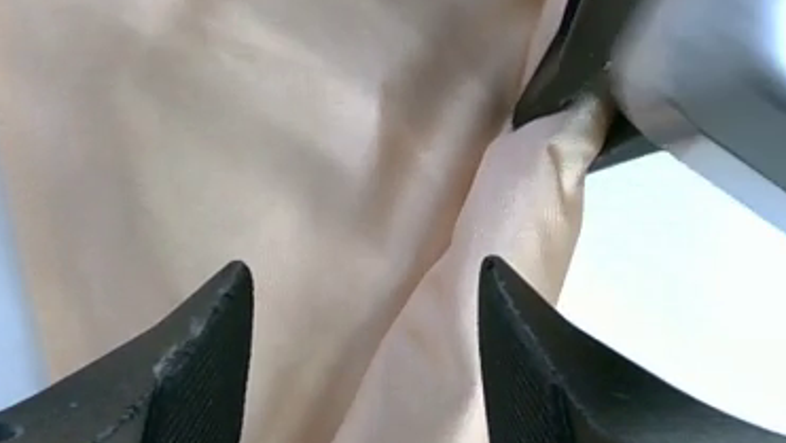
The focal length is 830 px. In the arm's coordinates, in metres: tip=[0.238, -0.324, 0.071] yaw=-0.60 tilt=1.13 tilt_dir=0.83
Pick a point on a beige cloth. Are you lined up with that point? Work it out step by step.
Beige cloth: pixel (263, 20)
Going straight down, the gripper lands at: (291, 305)
Offset right in the image ≈ -0.010 m
Offset up in the image ≈ 0.074 m
Image right, in the arm's axes = (cos(yaw), sin(yaw)) = (cos(-0.60), sin(-0.60)) = (0.825, -0.565)
Image up, in the arm's axes = (-sin(yaw), cos(yaw)) = (0.565, 0.825)
Move = offset right * image right + offset up * image up = -0.010 * (0.825, -0.565) + 0.074 * (0.565, 0.825) = (0.034, 0.067) m
Goal = tip + move = (0.238, -0.324) + (0.034, 0.067) = (0.272, -0.257) m
Distance to move = sqrt(0.034^2 + 0.067^2) = 0.075 m
Lined up (within 0.02 m)? 0.075 >= 0.02, so no
